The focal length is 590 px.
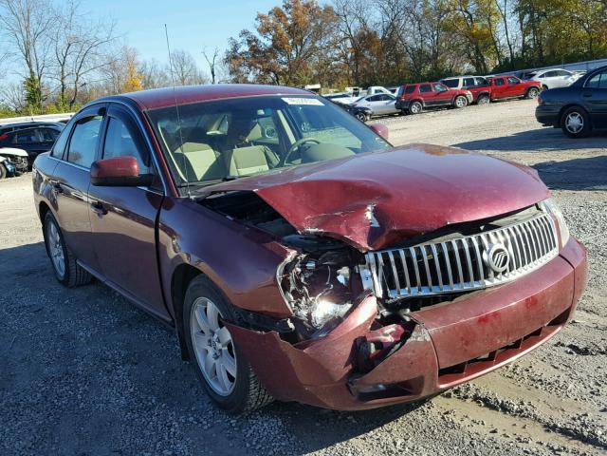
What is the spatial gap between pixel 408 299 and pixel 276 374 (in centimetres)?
70

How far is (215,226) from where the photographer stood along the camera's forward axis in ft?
10.3

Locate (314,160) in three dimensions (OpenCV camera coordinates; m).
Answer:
(0.08, -0.47, 4.09)

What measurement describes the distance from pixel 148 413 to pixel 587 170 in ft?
27.6

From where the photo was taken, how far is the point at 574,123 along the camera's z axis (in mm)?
13242

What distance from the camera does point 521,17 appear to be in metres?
56.8

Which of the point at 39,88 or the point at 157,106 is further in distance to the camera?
the point at 39,88

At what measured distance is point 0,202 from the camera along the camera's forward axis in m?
13.6

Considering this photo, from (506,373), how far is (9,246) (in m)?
7.22

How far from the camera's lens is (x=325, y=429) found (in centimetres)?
306

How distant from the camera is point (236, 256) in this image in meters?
2.91

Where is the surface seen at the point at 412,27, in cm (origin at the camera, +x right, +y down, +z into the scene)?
(1198, -2212, 6538)

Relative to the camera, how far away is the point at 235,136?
4148 millimetres

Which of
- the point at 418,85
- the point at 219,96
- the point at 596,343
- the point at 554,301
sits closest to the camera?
the point at 554,301

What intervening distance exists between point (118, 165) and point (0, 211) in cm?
978

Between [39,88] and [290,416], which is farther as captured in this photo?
[39,88]

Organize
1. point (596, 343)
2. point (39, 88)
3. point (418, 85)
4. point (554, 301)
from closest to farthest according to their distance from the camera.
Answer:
point (554, 301), point (596, 343), point (418, 85), point (39, 88)

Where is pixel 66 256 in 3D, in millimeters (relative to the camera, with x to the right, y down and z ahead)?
(-2281, 270, 5715)

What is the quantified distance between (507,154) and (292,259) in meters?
10.4

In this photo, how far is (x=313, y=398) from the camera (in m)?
2.67

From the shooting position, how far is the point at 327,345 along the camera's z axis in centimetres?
252

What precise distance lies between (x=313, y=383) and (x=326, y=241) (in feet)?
2.19
